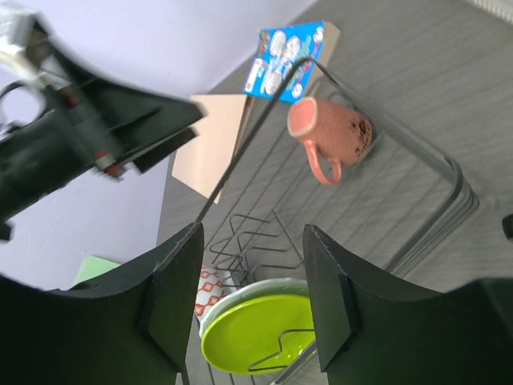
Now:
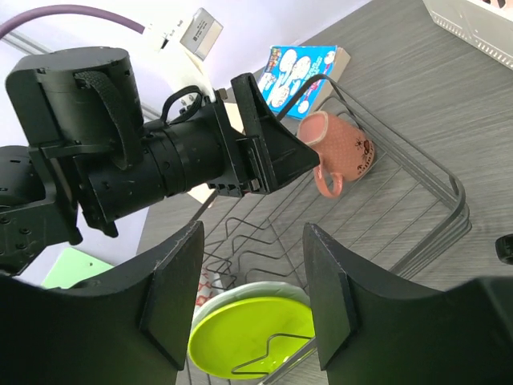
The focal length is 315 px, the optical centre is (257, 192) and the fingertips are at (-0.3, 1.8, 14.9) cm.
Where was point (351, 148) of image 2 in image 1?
[345, 132]
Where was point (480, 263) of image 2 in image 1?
[492, 240]
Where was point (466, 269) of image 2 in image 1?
[477, 248]
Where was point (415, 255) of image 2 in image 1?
[421, 237]
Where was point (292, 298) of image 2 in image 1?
[300, 293]
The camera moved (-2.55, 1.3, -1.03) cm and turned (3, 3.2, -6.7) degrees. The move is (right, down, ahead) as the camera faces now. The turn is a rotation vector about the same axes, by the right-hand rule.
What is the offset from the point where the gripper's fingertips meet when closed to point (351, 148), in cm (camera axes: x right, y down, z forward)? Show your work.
Same point in image 1: (345, 132)
Lens distortion: small
With the camera's turn undone = (345, 132) rotated by (-3, -3.2, 6.7) degrees = (331, 159)
Disparity in x = 331 - 351 = -20 px
Pixels from centre = 331 - 257 = 74 px
Depth = (focal length · move right - pixels from centre · move ahead) / disparity = (315 · (-2.55) - 74 · (-1.03)) / (-20) = (-803.25 - (-76.22)) / (-20) = -727.03 / (-20) = 36.4 cm
Right of the camera = (x - centre x) · depth / focal length = (351 - 257) · 36.4 / 315 = 10.9 cm
Down from the camera = (y - centre y) · depth / focal length = (148 - 192) · 36.4 / 315 = -5.1 cm
Offset = (right, down, depth) - fingertips = (10.9, -5.1, 36.4) - (-0.3, 1.8, 14.9) = (11.2, -6.9, 21.5) cm
Between the fingers? no
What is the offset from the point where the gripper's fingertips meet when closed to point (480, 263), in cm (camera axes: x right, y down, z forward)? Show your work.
Same point in image 1: (492, 240)
Lens distortion: small
With the camera's turn undone = (492, 240) rotated by (-3, -3.2, 6.7) degrees = (460, 280)
Disparity in x = 460 - 480 = -20 px
Pixels from centre = 460 - 257 = 203 px
Depth = (focal length · move right - pixels from centre · move ahead) / disparity = (315 · (-2.55) - 203 · (-1.03)) / (-20) = (-803.25 - (-209.09)) / (-20) = -594.16 / (-20) = 29.7 cm
Right of the camera ≈ 21.3 cm
Down from the camera ≈ 6.8 cm
Offset = (right, down, depth) - fingertips = (21.3, 6.8, 29.7) - (-0.3, 1.8, 14.9) = (21.6, 5.0, 14.8) cm
Between the fingers? no
